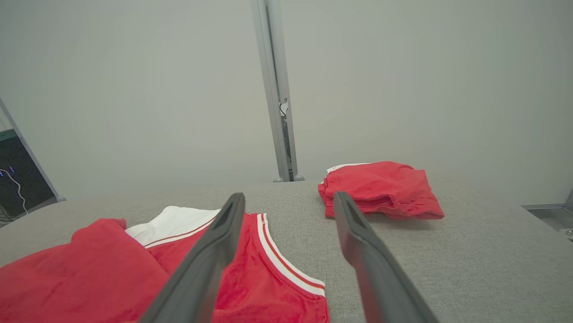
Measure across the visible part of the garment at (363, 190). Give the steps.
Real span ≈ 15.7 cm
Edge pixels: (318, 190), (431, 190)
Apparent span = 431 - 318 = 113 px
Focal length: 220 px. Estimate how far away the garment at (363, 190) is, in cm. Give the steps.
Distance from the camera = focal length × real span / apparent span = 220 × 15.7 / 113 = 30.6 cm
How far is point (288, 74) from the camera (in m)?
0.660
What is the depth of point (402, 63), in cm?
61.7
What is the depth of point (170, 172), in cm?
83.8
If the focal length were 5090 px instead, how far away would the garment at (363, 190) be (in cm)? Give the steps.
Distance from the camera = focal length × real span / apparent span = 5090 × 15.7 / 113 = 707.2 cm
